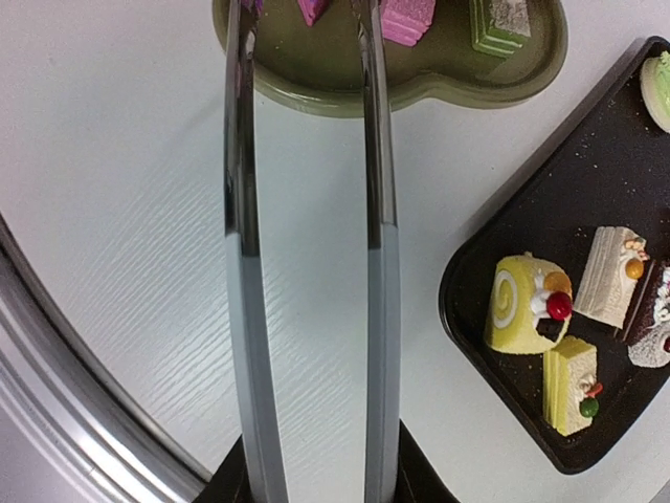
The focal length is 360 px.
To approach the green cake at 497,23, should a gripper at the image's centre head left or right in the picture?

right

Should someone who says the green cake at 497,23 appears left of the gripper in the wrist camera view be corrected?

yes

